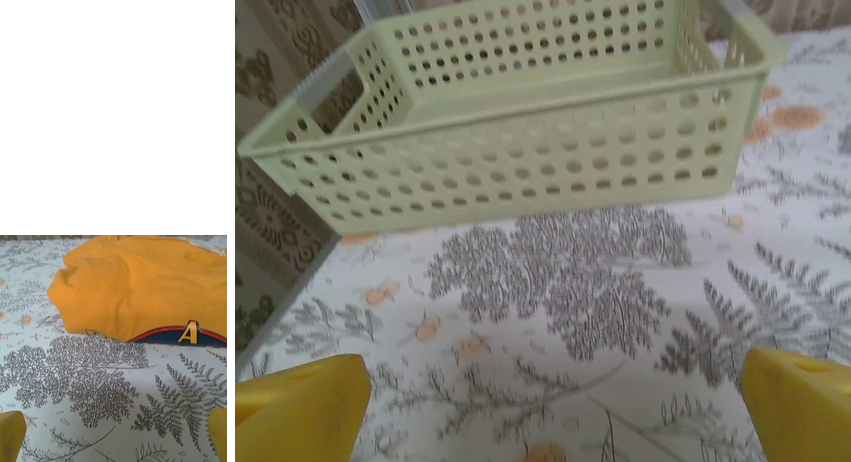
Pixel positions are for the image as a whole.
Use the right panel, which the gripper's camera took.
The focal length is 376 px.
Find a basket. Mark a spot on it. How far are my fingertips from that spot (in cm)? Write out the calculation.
Where the fingertips would meet: pixel (553, 369), depth ~ 9.4 cm
Basket: pixel (523, 144), depth ~ 20.0 cm
Forward = object depth - fingertip depth = 20.0 - 9.4 = 10.6 cm
Right of the fingertips ~ -1.4 cm
Down from the fingertips ~ -8.1 cm
Straight-line distance = sqrt(forward**2 + right**2 + down**2) = sqrt(10.6**2 + (-1.4)**2 + (-8.1)**2) = 13.4 cm
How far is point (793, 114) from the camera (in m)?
0.27
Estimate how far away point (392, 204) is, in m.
0.24
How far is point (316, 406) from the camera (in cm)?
7.6
